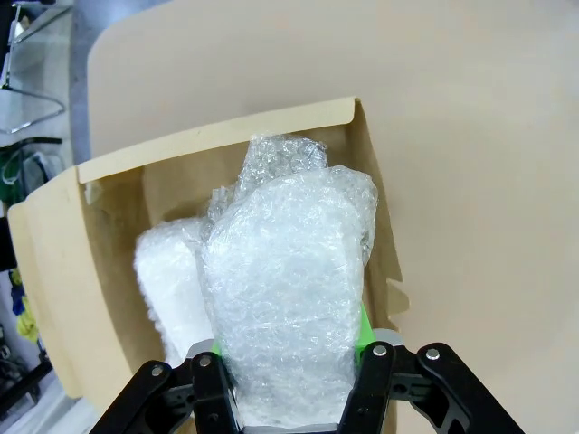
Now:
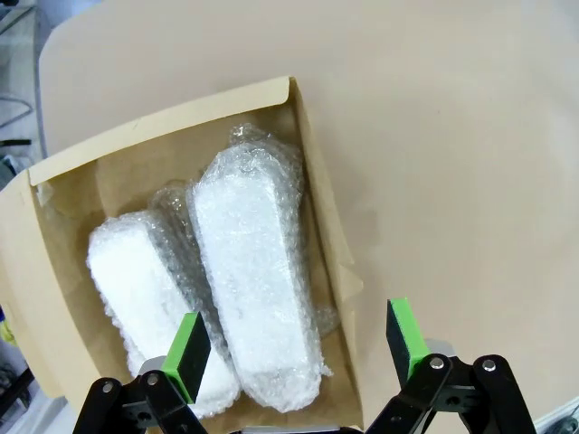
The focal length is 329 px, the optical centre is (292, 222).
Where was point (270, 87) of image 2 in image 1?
[334, 107]
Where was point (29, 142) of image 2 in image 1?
[60, 141]
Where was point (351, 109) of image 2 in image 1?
[401, 132]
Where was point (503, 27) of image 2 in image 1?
[543, 58]
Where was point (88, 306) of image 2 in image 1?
[127, 309]
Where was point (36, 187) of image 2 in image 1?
[85, 185]
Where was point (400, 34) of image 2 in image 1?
[449, 61]
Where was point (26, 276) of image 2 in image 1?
[63, 273]
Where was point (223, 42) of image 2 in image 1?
[279, 58]
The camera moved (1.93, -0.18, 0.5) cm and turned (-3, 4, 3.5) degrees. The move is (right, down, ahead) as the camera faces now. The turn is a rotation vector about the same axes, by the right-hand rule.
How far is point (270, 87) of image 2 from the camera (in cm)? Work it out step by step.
In image 1: (334, 107)
Lens distortion: too large to triangulate
Depth ~ 15.3 cm
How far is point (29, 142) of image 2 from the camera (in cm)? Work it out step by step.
In image 1: (60, 141)
Lens distortion: too large to triangulate
Depth ~ 109.7 cm
